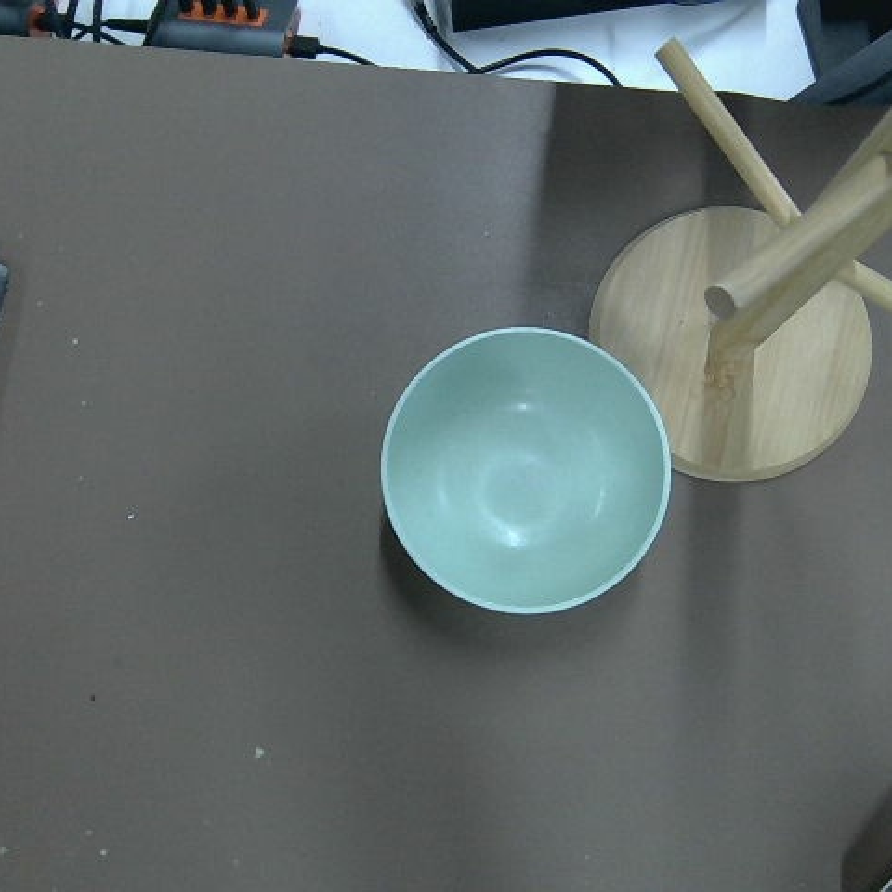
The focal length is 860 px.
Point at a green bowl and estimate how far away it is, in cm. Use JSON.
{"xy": [526, 450], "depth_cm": 44.1}
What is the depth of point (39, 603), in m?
0.441
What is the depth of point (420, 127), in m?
0.486
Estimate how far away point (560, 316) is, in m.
0.467
